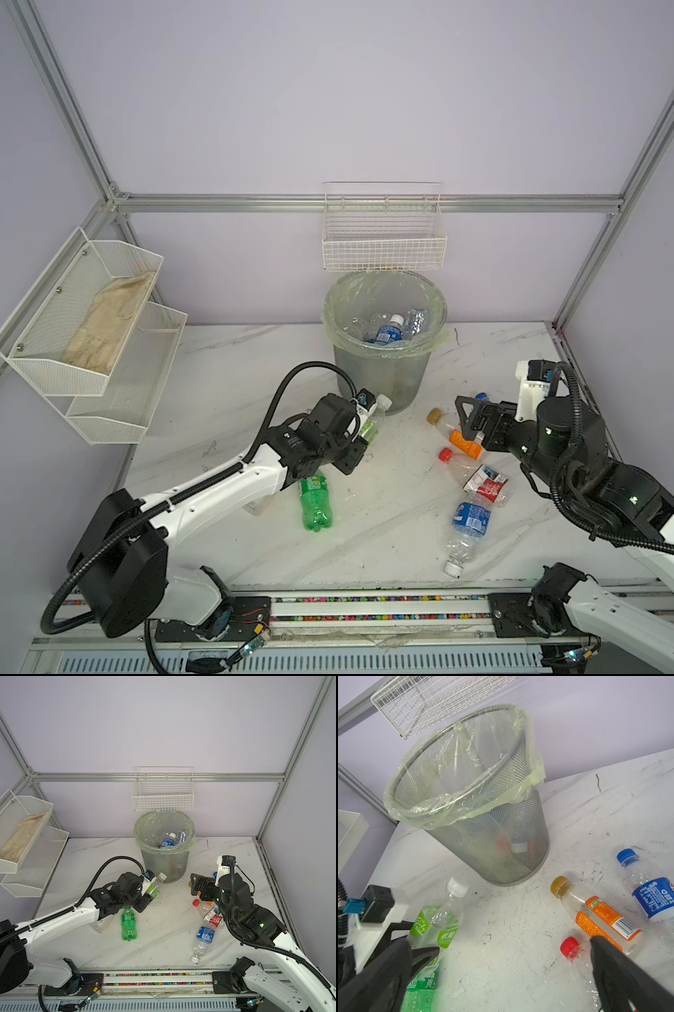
[request] In 3D, how far are the fingertips from the blue-capped bottle at (658, 900) (cm)? Round it.
[reply] 30 cm
